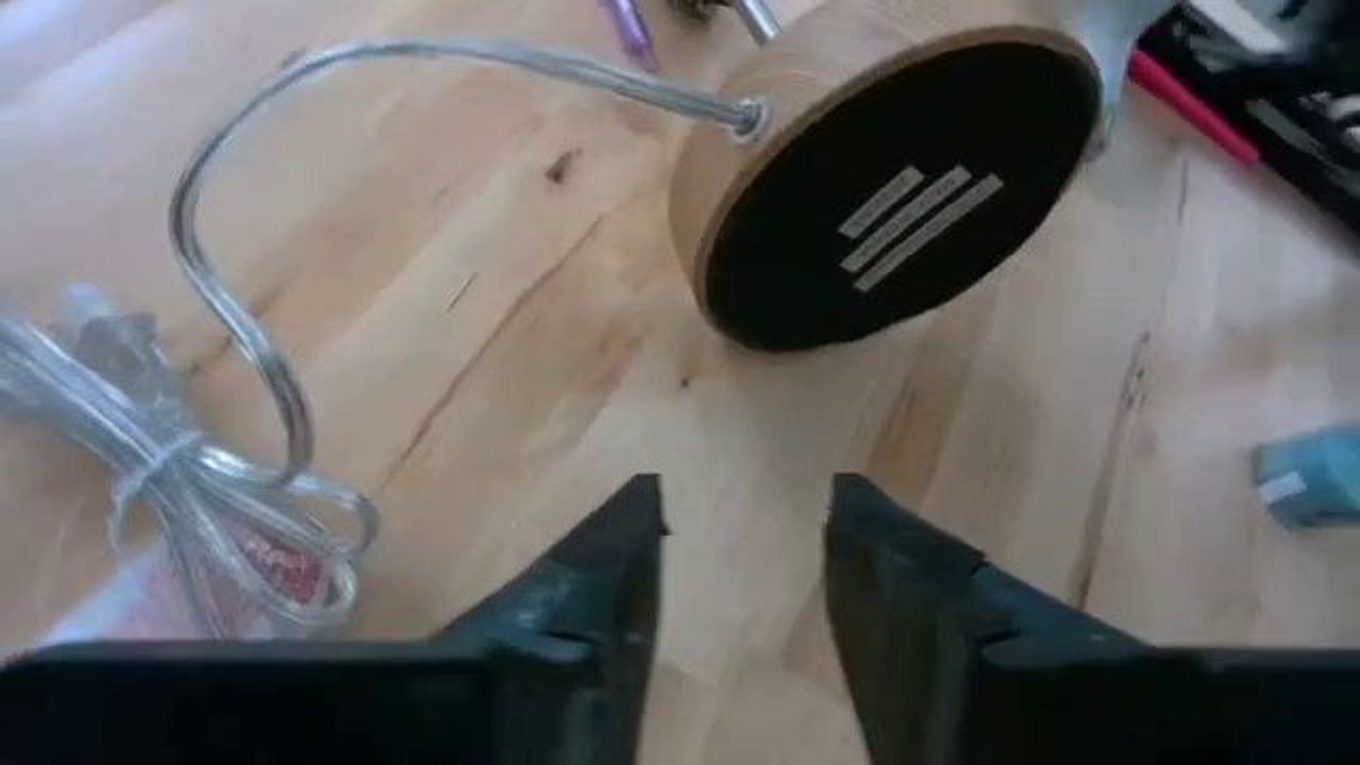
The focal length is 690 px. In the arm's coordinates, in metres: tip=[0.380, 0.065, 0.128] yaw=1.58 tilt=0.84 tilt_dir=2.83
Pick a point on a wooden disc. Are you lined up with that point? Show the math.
Wooden disc: pixel (853, 215)
Where the gripper would land if lowered straight down: (582, 610)
Gap right in the picture ≈ 0.065 m
Gap up in the picture ≈ 0.114 m
Picture right, in the arm's axes = (cos(yaw), sin(yaw)) = (cos(1.58), sin(1.58)) = (-0.009, 1.000)
Picture up, in the arm's axes = (-sin(yaw), cos(yaw)) = (-1.000, -0.009)
Move = gap right × picture right + gap up × picture up = 0.065 × (-0.009, 1.000) + 0.114 × (-1.000, -0.009) = (-0.115, 0.064) m
New position = tip + move = (0.380, 0.065) + (-0.115, 0.064) = (0.265, 0.129) m
Distance to move = √((-0.115)² + 0.064²) = 0.132 m
Lined up (within 0.02 m)? 0.132 ≥ 0.02, so no
